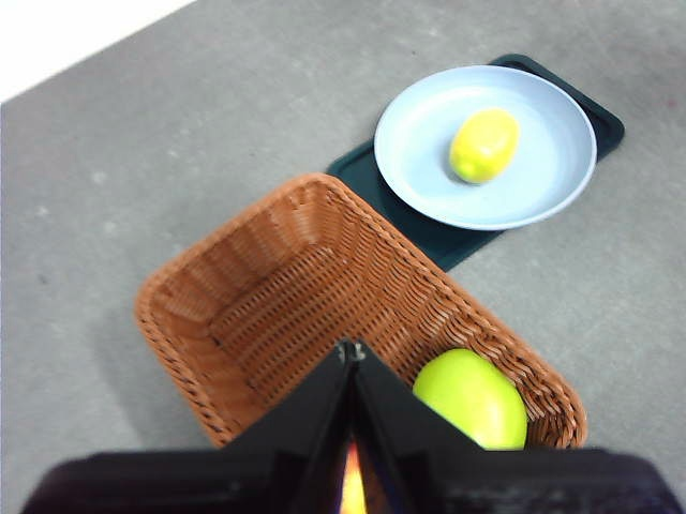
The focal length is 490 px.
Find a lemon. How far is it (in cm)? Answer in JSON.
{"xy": [485, 145], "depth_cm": 42.7}
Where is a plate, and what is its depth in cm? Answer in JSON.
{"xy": [557, 161], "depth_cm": 46.4}
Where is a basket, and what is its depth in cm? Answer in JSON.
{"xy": [291, 290], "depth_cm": 42.7}
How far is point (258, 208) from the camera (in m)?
0.410
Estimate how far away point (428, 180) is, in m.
0.476
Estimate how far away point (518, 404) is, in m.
0.302
